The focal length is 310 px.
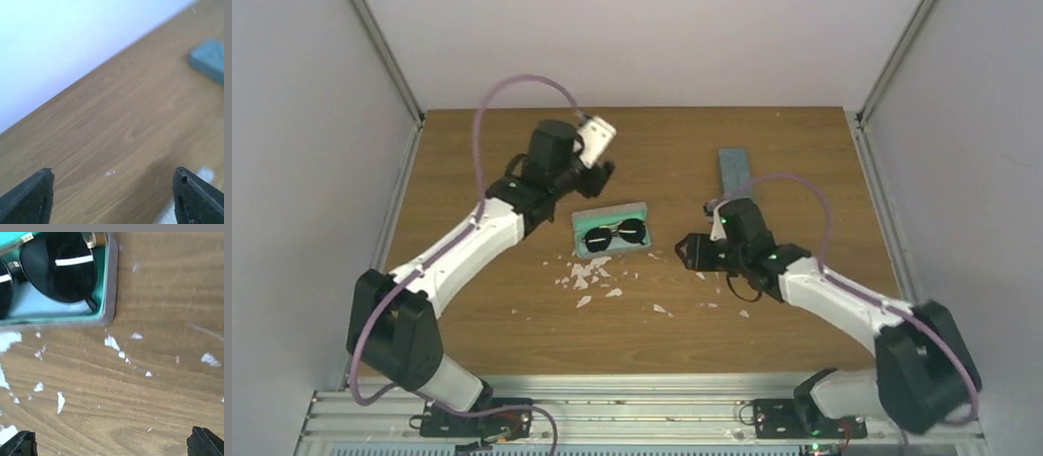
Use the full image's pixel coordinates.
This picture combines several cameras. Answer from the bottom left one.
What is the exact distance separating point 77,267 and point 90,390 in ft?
0.28

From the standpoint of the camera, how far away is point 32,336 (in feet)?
0.83

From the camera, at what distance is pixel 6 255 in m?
0.24

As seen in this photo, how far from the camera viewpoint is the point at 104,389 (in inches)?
8.36

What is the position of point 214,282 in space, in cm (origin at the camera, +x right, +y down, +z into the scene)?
(6.2, -3.8, 18.8)

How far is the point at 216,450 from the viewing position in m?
0.08

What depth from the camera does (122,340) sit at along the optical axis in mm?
212

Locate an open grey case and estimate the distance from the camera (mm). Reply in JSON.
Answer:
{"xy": [109, 300], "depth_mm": 209}

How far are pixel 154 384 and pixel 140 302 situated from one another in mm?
56

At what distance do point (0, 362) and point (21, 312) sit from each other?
48 mm

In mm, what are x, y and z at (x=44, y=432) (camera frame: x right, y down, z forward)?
(-51, 66, 231)

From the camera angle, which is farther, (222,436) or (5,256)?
(5,256)

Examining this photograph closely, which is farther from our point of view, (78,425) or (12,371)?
(12,371)

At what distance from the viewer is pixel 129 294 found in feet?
0.71

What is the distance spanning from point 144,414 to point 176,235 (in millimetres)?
119

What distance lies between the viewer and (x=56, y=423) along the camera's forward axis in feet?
0.74

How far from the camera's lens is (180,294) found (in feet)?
0.65
